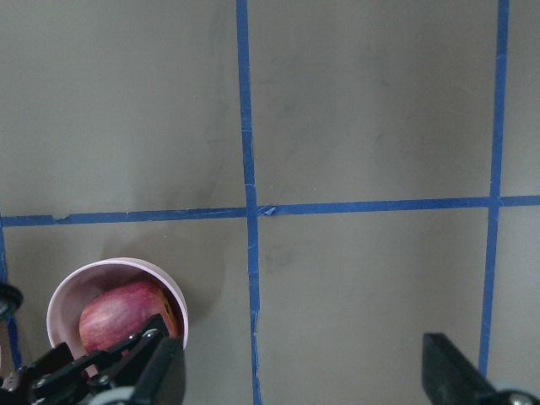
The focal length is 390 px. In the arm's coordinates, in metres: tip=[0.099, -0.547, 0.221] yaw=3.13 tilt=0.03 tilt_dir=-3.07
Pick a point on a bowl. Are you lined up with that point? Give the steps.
Bowl: pixel (76, 283)
Going straight down, the gripper lands at: (279, 241)
Gap right in the image: about -0.178 m
Gap up in the image: about -0.025 m
Image right, in the arm's axes = (cos(yaw), sin(yaw)) = (cos(3.13), sin(3.13)) = (-1.000, 0.012)
Image up, in the arm's axes = (-sin(yaw), cos(yaw)) = (-0.012, -1.000)
Move = gap right * image right + gap up * image up = -0.178 * (-1.000, 0.012) + (-0.025) * (-0.012, -1.000) = (0.178, 0.023) m
Goal = tip + move = (0.099, -0.547) + (0.178, 0.023) = (0.277, -0.524) m
Length of the move = sqrt(0.178^2 + 0.023^2) = 0.179 m
Lined up (within 0.02 m)? 0.179 >= 0.02, so no
